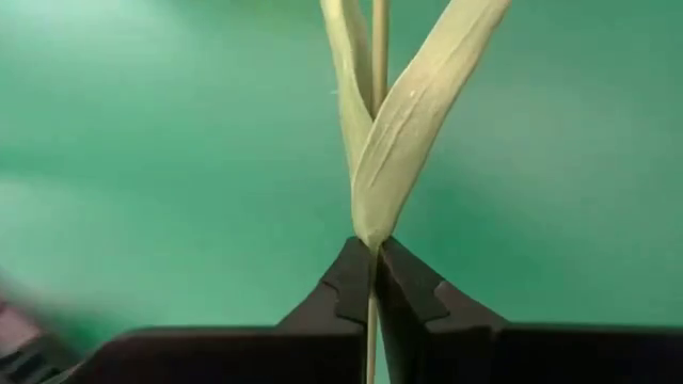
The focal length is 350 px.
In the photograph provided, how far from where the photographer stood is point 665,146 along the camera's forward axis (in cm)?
14.4

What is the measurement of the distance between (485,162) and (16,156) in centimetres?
35.3

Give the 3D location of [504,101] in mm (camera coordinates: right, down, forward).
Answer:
(79, -42, 165)

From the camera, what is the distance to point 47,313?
26.3cm

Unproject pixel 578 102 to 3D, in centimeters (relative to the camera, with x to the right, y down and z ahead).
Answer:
(10.8, -3.9, 15.5)

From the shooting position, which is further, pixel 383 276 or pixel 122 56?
pixel 122 56

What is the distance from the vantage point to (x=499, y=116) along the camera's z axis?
16.6cm

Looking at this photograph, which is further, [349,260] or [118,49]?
[118,49]

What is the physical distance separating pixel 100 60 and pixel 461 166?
263 mm

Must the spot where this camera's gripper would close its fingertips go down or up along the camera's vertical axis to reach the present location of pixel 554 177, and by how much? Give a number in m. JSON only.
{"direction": "up", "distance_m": 0.024}

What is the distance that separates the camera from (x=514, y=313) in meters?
0.164

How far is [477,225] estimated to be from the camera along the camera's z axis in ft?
0.555

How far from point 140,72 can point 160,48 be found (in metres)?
0.023

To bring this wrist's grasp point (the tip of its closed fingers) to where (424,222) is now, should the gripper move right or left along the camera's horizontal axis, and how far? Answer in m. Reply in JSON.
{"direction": "right", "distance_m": 0.032}

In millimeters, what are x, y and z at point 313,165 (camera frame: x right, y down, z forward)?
(-15, -13, 196)

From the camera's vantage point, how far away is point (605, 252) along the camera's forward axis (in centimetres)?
15.4

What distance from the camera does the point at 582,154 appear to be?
15.5 centimetres

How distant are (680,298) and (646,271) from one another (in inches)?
0.60

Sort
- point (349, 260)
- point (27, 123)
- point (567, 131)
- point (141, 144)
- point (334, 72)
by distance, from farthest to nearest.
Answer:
point (27, 123) > point (141, 144) > point (334, 72) > point (567, 131) > point (349, 260)

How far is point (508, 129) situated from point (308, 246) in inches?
4.74

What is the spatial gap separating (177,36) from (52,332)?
24.1 cm

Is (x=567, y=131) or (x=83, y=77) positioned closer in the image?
(x=567, y=131)

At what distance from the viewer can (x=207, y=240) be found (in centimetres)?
22.0

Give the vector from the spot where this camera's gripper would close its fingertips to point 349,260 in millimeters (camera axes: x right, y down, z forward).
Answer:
(-8, -2, -29)

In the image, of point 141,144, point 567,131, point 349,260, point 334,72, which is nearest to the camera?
point 349,260

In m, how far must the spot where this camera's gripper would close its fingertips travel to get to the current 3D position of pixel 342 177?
0.086

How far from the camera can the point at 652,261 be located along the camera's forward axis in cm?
14.9
